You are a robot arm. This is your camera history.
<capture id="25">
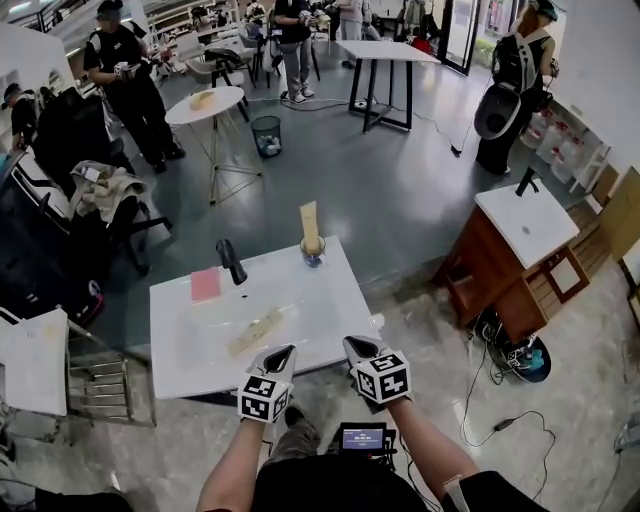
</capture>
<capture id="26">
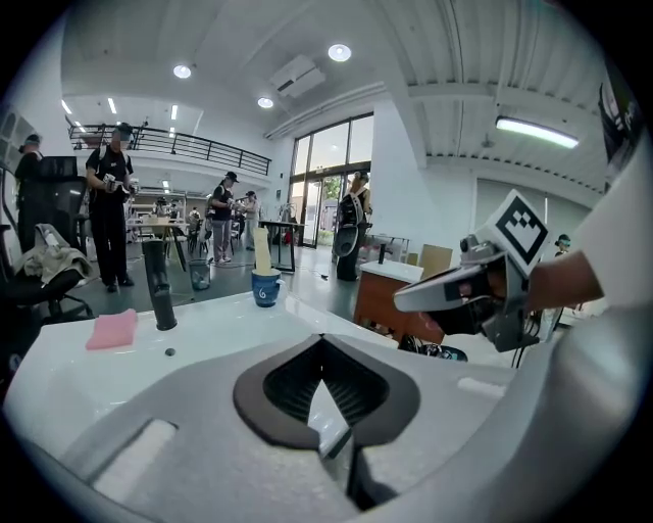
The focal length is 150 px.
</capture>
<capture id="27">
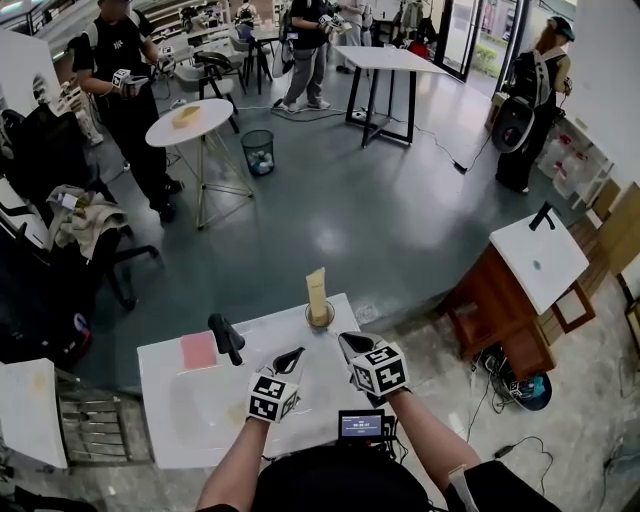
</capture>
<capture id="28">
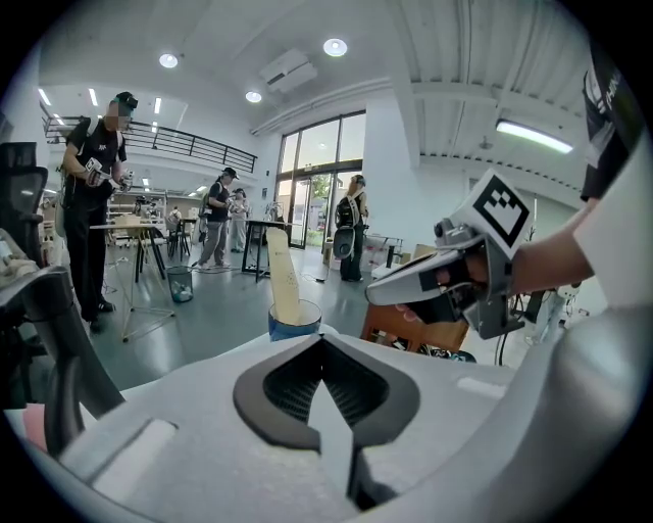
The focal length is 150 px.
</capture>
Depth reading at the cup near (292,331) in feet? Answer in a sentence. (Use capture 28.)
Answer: The estimated depth of the cup near (292,331) from the camera is 0.6 feet.
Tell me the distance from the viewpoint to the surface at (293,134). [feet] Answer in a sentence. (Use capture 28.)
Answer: From the lens, the surface at (293,134) is about 15.6 feet away.
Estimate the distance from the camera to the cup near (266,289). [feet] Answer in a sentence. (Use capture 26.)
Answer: The z-distance from the camera to the cup near (266,289) is 1.2 feet.
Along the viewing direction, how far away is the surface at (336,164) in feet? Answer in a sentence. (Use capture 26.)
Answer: Seen from the camera, the surface at (336,164) lies at a depth of 14.4 feet.
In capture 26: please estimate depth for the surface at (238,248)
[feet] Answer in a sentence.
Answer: The photo places the surface at (238,248) at a depth of 11.7 feet.
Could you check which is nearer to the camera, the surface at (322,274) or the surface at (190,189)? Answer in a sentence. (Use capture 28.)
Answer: Checking the surface at (322,274) against the surface at (190,189), the one with less depth is the surface at (322,274).
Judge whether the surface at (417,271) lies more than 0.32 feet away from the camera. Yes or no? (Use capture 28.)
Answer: yes
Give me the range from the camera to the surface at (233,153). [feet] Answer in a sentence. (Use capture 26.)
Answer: Relative to the camera, the surface at (233,153) sits at a depth of 15.0 feet.
